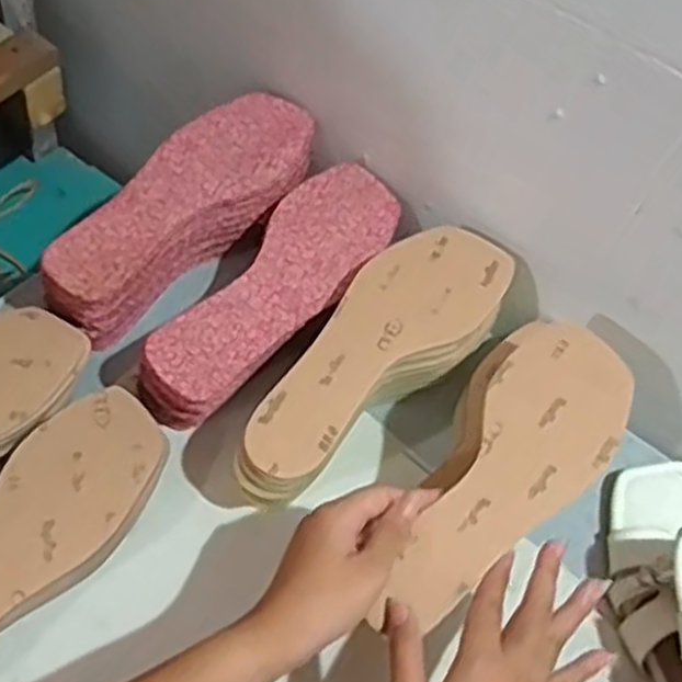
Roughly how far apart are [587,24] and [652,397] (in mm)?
282

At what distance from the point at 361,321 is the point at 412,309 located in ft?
0.125

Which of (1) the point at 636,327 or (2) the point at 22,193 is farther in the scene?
(2) the point at 22,193

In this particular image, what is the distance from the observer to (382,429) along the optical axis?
63.1cm

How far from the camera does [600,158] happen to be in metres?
0.530

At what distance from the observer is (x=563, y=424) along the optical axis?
1.728ft

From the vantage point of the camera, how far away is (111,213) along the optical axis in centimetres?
59.7

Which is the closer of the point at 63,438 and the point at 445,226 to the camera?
the point at 63,438

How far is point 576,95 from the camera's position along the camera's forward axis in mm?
511

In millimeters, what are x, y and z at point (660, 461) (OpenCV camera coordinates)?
(234, 88, 641)

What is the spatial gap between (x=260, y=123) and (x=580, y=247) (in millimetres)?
258

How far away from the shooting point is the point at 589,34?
18.88 inches

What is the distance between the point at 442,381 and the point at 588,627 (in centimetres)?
19.7

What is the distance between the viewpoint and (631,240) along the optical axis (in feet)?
1.830

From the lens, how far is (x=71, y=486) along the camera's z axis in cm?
52.3

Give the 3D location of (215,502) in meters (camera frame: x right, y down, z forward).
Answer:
(-0.089, 0.114, 0.589)

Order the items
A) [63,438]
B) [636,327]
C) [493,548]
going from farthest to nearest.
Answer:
[636,327]
[63,438]
[493,548]

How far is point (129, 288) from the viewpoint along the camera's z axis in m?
0.592

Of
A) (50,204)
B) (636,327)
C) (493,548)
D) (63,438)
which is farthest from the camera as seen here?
(50,204)

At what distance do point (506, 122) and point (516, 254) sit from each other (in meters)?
0.105

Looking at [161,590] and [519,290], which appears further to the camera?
[519,290]

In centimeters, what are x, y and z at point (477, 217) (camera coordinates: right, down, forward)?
(9.9, -9.0, 62.5)

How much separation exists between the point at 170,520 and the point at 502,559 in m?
0.223
